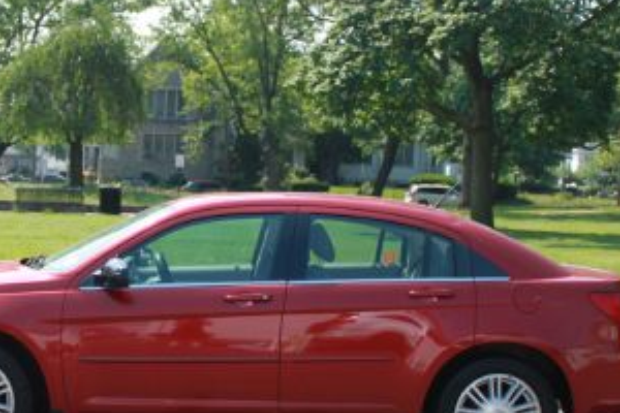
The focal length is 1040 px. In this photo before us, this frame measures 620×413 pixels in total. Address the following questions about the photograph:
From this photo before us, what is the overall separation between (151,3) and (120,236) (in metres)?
59.7

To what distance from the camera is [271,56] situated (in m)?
63.6

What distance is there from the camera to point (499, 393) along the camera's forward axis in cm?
609

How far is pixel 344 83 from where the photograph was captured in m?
31.4

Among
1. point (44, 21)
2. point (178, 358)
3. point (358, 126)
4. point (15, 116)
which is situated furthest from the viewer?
point (44, 21)

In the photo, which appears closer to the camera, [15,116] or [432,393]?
[432,393]

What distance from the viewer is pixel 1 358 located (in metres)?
5.76

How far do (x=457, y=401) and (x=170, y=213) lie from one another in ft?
6.50

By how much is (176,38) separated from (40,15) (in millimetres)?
9261

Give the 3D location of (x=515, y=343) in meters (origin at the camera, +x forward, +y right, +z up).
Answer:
(6.05, 1.16, -0.79)

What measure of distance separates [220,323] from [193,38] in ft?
196

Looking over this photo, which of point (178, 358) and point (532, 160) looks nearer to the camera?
point (178, 358)

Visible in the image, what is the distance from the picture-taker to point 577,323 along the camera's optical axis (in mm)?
6145

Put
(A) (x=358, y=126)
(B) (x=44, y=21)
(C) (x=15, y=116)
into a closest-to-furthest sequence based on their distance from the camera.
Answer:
(A) (x=358, y=126)
(C) (x=15, y=116)
(B) (x=44, y=21)

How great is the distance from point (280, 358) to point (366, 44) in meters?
26.6

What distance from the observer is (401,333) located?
5.94 metres

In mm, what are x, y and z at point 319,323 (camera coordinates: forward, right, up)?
(5874, 50, -657)

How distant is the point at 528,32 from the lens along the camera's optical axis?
29.0 metres

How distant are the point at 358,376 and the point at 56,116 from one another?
142 feet

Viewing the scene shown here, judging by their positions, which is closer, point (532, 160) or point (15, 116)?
point (15, 116)

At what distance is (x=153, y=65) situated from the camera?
212 ft

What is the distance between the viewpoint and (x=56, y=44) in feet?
155

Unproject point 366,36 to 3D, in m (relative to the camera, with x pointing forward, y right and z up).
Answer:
(31.98, 1.67, 5.11)
